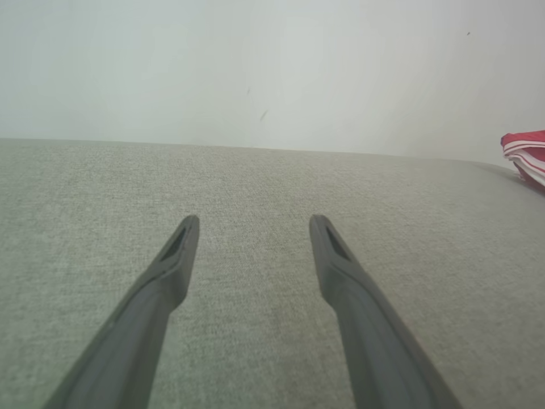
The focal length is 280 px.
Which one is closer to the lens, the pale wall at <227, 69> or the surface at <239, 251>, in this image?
The surface at <239, 251>
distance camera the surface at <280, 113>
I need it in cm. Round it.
Approx. 50 cm
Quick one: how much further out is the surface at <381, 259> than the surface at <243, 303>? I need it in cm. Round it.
Approx. 5 cm
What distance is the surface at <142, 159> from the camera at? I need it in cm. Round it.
Approx. 22 cm
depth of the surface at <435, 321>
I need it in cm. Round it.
Approx. 14 cm
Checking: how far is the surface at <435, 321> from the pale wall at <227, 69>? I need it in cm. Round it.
Approx. 42 cm
